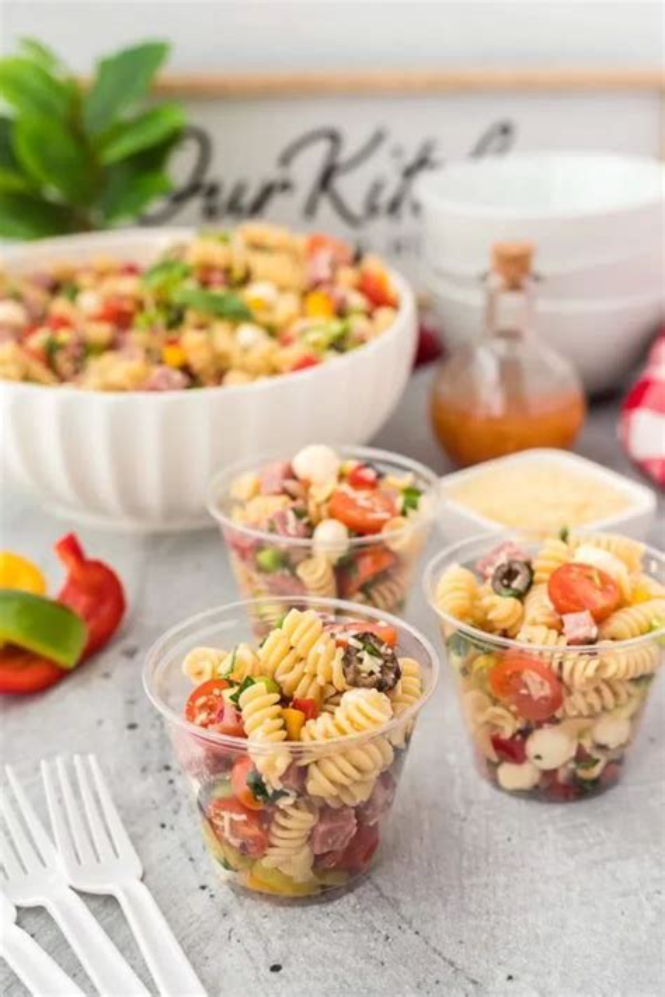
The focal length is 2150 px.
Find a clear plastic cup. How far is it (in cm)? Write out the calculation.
Location: (300, 763)
Opposite edges: (211, 612), (345, 886)
Span in pixels = √((345 - 211)² + (886 - 612)²) = 305 px
Actual span ≈ 9.7 cm
Depth = focal length · actual span / span in pixels = 2150 · 9.7 / 305 = 68.4 cm
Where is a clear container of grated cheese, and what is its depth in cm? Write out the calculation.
Location: (545, 497)
Opposite edges: (444, 497), (654, 497)
Span in pixels = 654 - 444 = 210 px
Actual span ≈ 8.8 cm
Depth = focal length · actual span / span in pixels = 2150 · 8.8 / 210 = 90.1 cm
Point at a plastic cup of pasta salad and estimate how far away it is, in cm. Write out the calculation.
Location: (292, 735)
Opposite edges: (286, 598), (292, 898)
Span in pixels = √((292 - 286)² + (898 - 598)²) = 300 px
Actual span ≈ 9.5 cm
Depth = focal length · actual span / span in pixels = 2150 · 9.5 / 300 = 68.1 cm
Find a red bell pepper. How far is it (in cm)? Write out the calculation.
Location: (90, 593)
Opposite edges: (69, 533), (107, 641)
Span in pixels = √((107 - 69)² + (641 - 533)²) = 114 px
Actual span ≈ 4.5 cm
Depth = focal length · actual span / span in pixels = 2150 · 4.5 / 114 = 84.9 cm
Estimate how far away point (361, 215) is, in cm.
116.3
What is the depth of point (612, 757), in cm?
74.0
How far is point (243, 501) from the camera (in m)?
0.836
